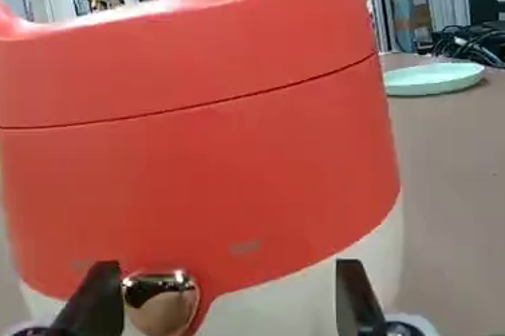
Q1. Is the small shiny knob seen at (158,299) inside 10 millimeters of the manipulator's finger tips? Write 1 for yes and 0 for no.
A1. 0

